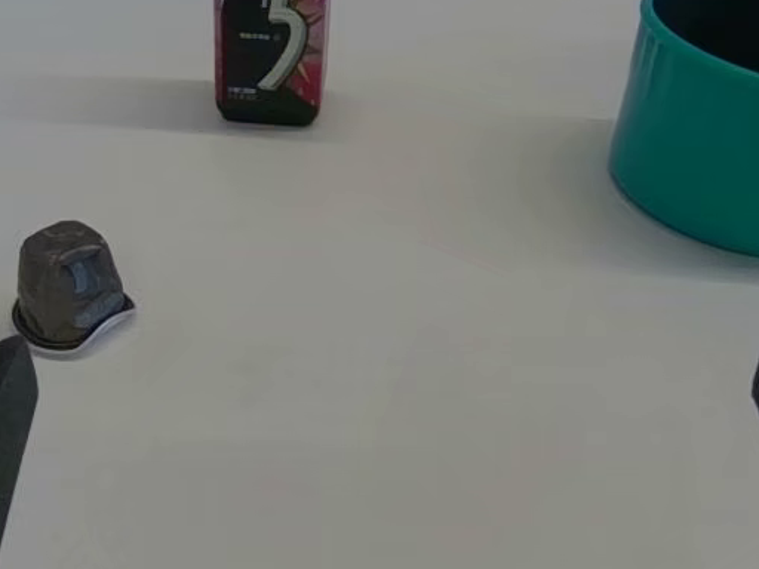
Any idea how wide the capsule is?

About 1.3 in across.

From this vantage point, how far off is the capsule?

About 10.6 in from the camera.

